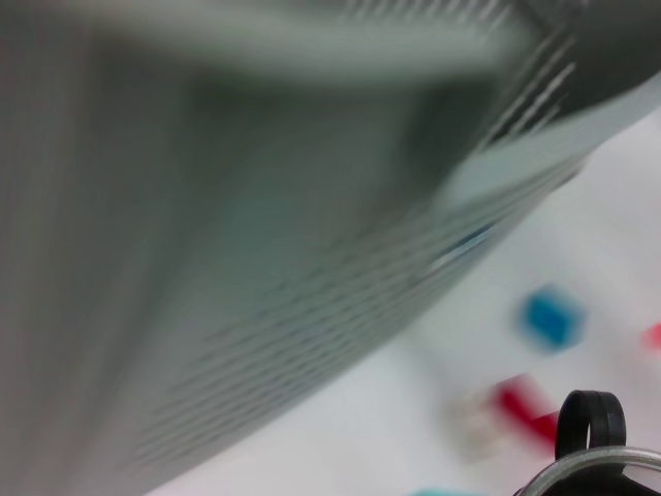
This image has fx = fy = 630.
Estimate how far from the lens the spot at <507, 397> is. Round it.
Around 33 centimetres.

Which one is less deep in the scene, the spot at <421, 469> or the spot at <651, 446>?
The spot at <421, 469>.

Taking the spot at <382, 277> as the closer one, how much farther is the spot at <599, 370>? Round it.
Around 21 centimetres.

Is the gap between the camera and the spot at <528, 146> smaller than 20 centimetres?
Yes.

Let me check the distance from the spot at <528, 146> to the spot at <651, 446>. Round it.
Around 28 centimetres.

